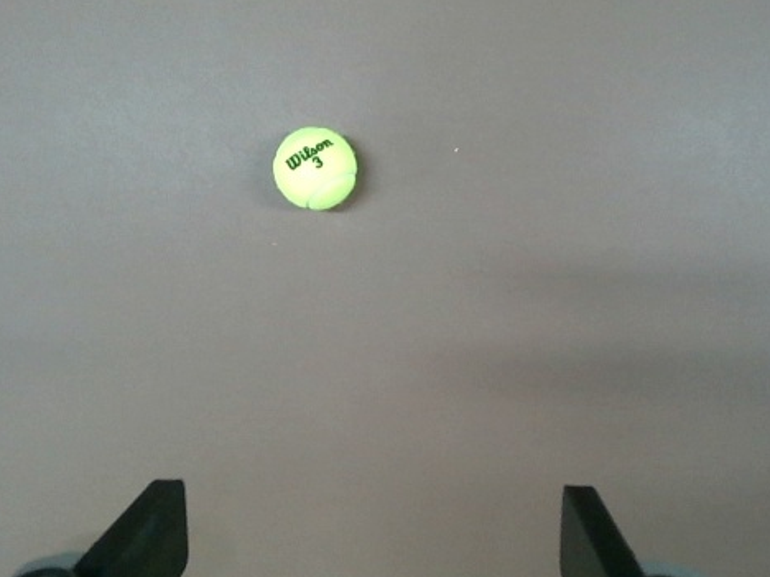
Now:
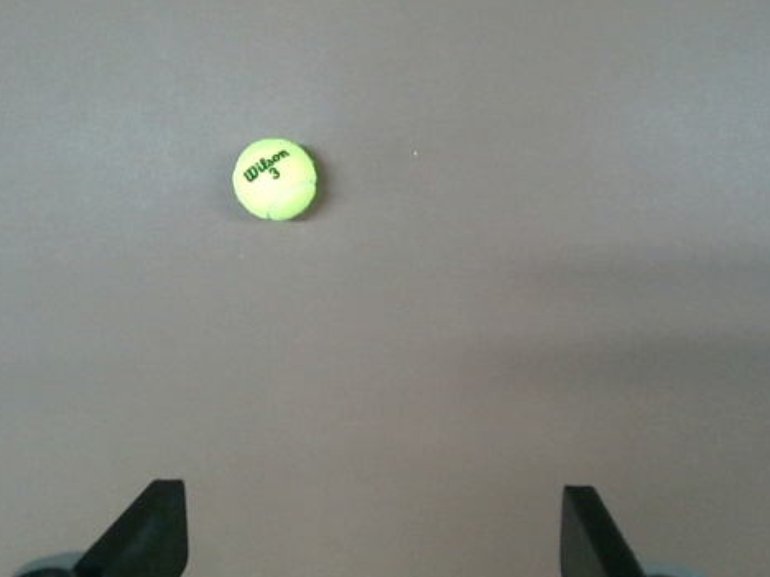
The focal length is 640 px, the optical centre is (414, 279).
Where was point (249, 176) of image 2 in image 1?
[291, 164]
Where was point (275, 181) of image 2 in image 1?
[318, 170]
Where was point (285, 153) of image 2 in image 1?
[328, 143]
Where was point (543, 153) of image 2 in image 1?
[584, 156]
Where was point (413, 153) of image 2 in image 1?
[454, 150]
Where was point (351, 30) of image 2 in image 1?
[398, 22]
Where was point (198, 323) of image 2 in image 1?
[227, 309]
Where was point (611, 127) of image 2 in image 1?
[653, 134]
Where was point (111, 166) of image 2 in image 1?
[147, 147]
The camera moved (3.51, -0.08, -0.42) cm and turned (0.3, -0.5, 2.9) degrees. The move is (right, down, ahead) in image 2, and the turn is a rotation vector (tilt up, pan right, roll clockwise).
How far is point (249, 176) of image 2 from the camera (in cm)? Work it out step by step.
In image 1: (291, 164)
Lens distortion: small
Corrected for the turn = (291, 164) rotated by (-0.3, 0.5, -2.9) degrees = (291, 174)
Parallax in x = 291 − 249 = 42 px
Pixels from centre = 291 − 414 = -123 px
Depth = (focal length × move right − pixels from centre × move ahead) ÷ parallax = (640 × 3.51 − (-123) × (-0.42)) ÷ 42 = (2246.4 − 51.66) ÷ 42 = 2194.74 ÷ 42 = 52.3 cm
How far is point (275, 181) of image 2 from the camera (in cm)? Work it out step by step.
In image 1: (318, 170)
Lens distortion: small
Corrected for the turn = (318, 170) rotated by (-0.3, 0.5, -2.9) degrees = (318, 178)
Parallax in x = 318 − 275 = 43 px
Pixels from centre = 318 − 414 = -96 px
Depth = (focal length × move right − pixels from centre × move ahead) ÷ parallax = (640 × 3.51 − (-96) × (-0.42)) ÷ 43 = (2246.4 − 40.32) ÷ 43 = 2206.08 ÷ 43 = 51.3 cm
